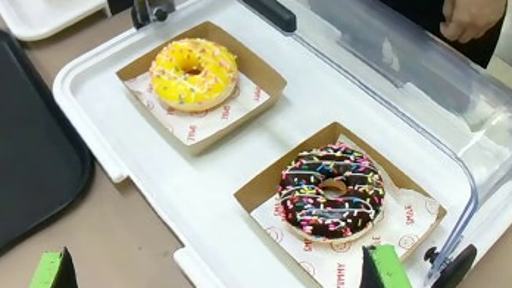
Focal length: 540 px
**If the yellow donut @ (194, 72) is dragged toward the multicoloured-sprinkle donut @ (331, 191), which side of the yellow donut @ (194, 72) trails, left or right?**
left

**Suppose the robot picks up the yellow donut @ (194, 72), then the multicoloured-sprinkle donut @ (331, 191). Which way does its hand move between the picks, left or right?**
right

